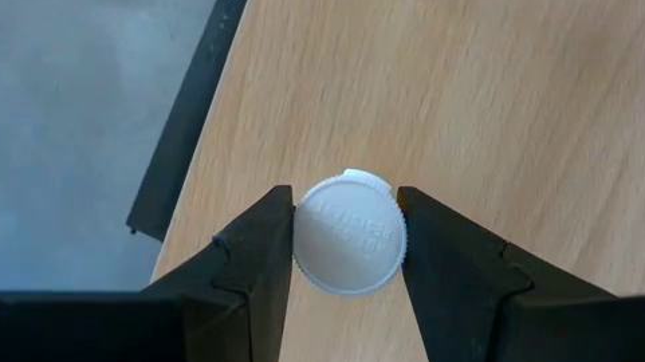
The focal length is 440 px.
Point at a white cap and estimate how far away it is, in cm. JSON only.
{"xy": [350, 221], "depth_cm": 9.3}
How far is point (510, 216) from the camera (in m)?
0.146
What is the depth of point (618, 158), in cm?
14.3
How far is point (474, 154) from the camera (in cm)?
14.9
